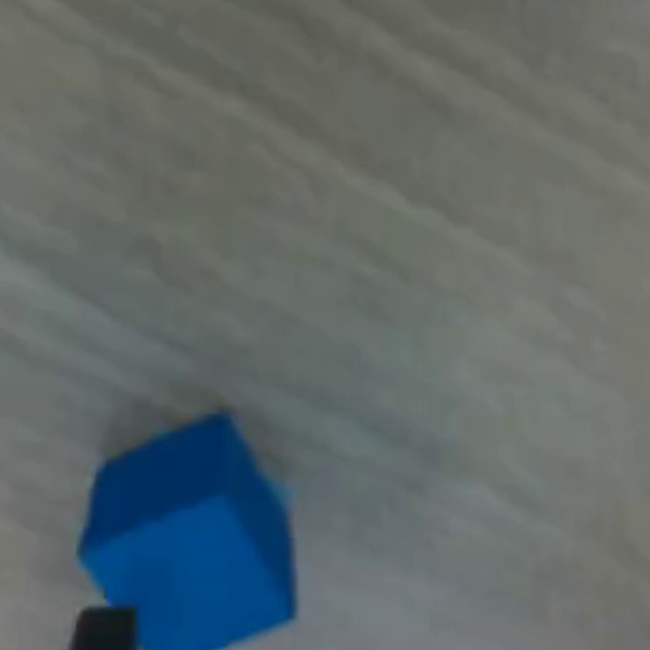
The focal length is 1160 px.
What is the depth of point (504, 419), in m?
0.196
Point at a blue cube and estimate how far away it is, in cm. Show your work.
Position in the image: (187, 536)
Endpoints: (142, 448), (235, 641)
Span in pixels = sqrt((235 - 142)^2 + (641 - 448)^2) = 214 px
Real span ≈ 3.4 cm
Distance = focal length * real span / span in pixels = 1160 * 3.4 / 214 = 18.4 cm
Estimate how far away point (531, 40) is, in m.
0.173
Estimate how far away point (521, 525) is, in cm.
20.3
